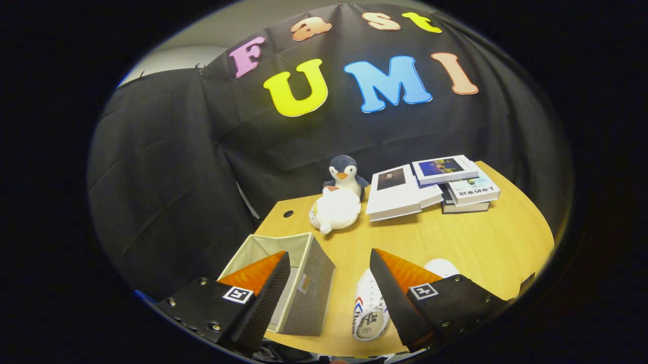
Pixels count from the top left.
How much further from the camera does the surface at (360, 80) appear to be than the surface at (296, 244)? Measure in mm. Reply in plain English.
The depth gap between the surface at (296, 244) and the farther surface at (360, 80) is 234 mm.
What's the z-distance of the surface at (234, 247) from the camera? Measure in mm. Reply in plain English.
The depth at the surface at (234, 247) is 913 mm.
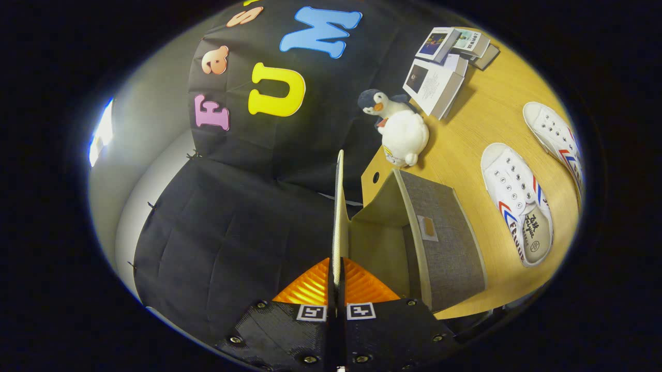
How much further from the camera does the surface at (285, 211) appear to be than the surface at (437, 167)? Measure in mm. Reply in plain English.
The depth gap between the surface at (437, 167) and the farther surface at (285, 211) is 602 mm.
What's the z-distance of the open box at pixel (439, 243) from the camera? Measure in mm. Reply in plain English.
The depth at the open box at pixel (439, 243) is 175 mm.
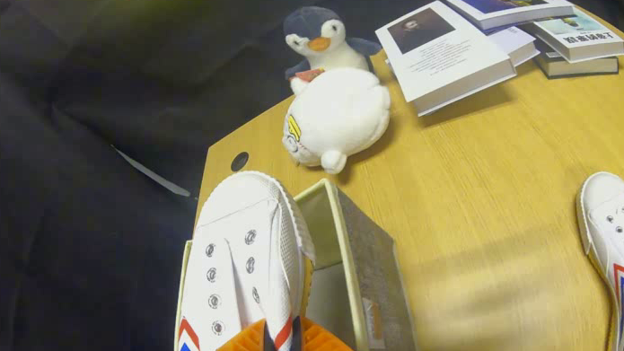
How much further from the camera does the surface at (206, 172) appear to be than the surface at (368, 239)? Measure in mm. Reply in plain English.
The depth gap between the surface at (368, 239) and the farther surface at (206, 172) is 507 mm.
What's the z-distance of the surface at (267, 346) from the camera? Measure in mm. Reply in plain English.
The depth at the surface at (267, 346) is 102 mm.
